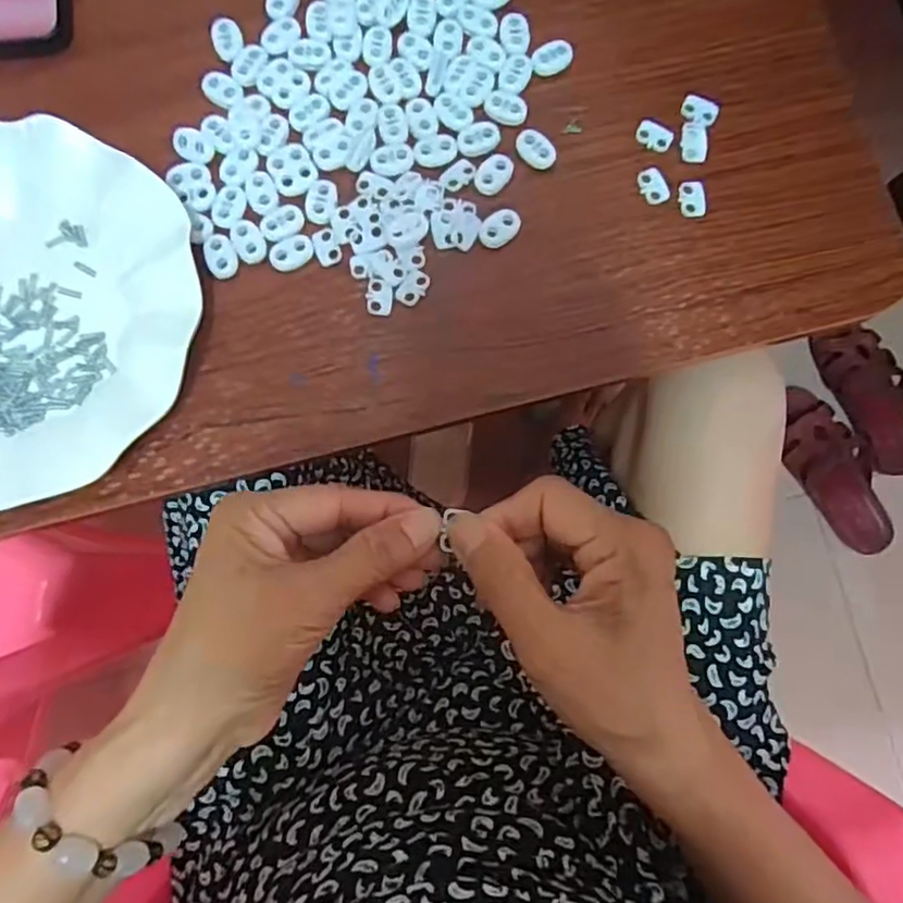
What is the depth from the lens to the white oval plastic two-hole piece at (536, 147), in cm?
35.0
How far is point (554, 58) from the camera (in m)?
0.351
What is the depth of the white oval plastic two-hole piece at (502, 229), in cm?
34.4
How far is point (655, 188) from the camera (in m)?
0.347
